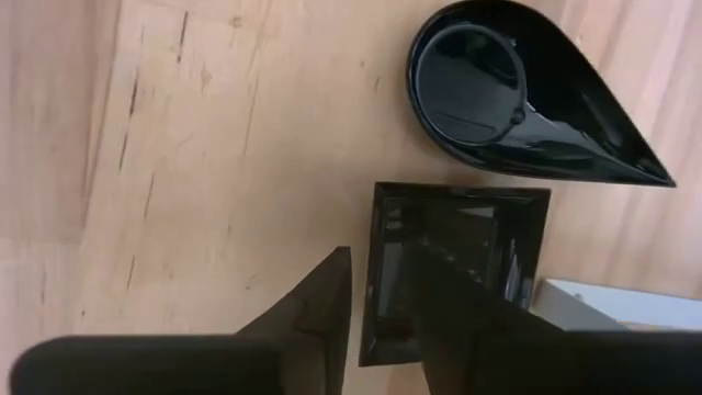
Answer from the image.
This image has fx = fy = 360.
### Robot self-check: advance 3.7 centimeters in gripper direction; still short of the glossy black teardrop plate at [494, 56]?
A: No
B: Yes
A

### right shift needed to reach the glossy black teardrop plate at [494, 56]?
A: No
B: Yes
B

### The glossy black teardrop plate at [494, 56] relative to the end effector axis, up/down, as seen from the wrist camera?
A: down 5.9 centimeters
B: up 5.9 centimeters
B

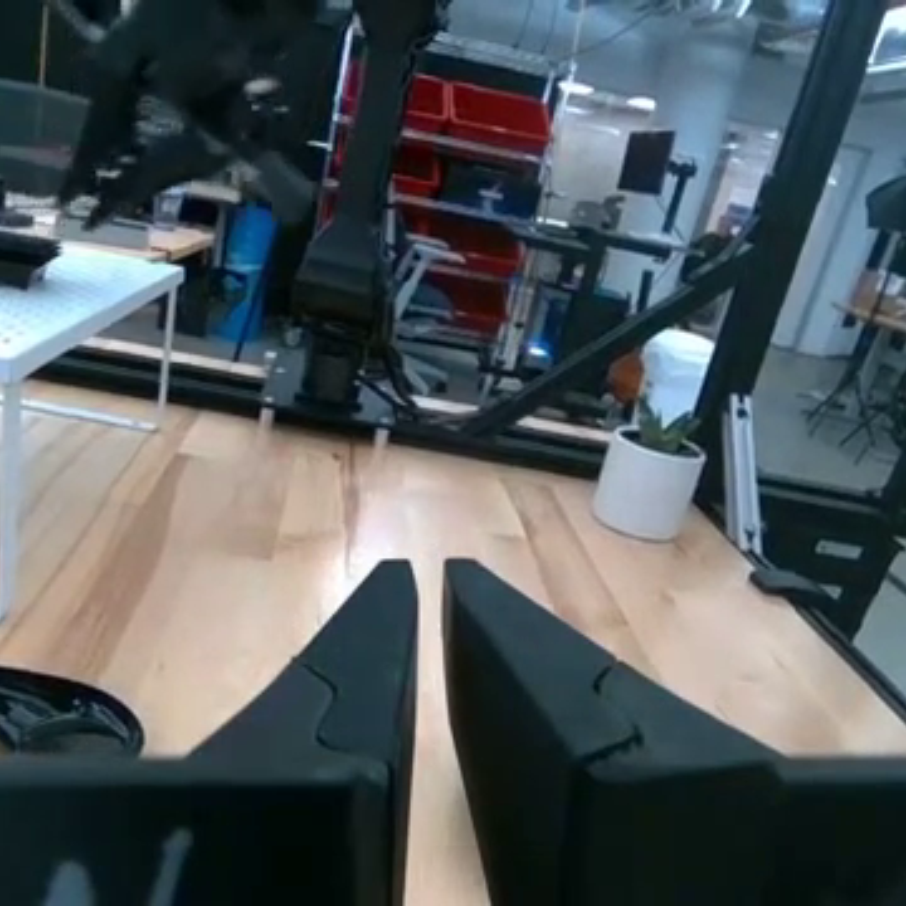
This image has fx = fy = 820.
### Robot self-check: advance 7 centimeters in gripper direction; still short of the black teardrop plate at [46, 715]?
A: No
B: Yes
B

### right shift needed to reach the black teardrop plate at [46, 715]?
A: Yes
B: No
B

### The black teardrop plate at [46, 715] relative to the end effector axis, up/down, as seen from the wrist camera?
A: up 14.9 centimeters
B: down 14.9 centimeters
B

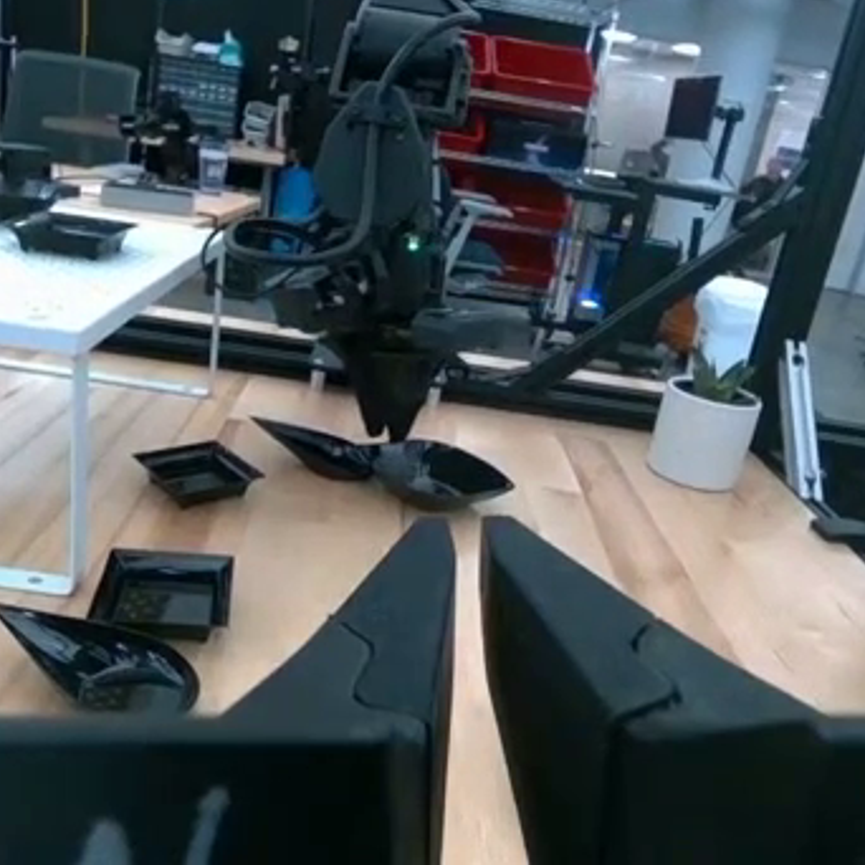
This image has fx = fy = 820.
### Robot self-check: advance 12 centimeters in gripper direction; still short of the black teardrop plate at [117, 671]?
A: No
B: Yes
B

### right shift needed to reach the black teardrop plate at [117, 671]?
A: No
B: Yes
A

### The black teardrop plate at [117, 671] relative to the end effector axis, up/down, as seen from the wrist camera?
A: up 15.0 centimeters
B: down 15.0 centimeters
B

